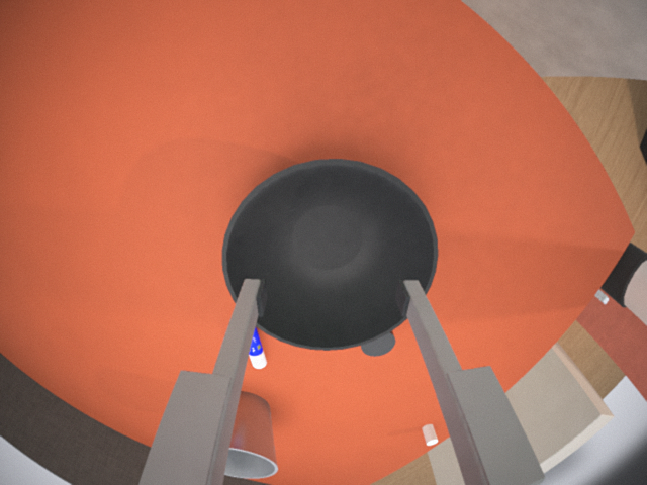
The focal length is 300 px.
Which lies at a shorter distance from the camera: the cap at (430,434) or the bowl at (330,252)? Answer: The bowl
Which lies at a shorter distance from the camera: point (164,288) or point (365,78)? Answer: Point (365,78)
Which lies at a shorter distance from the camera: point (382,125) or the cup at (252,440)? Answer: Point (382,125)
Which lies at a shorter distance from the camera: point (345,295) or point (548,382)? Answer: Point (345,295)
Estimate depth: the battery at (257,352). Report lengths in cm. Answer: Roughly 25.6 centimeters
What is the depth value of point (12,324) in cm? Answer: Roughly 26.2 centimeters
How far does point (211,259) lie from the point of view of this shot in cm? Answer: Roughly 22.8 centimeters
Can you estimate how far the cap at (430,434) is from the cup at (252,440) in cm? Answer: Roughly 25.5 centimeters
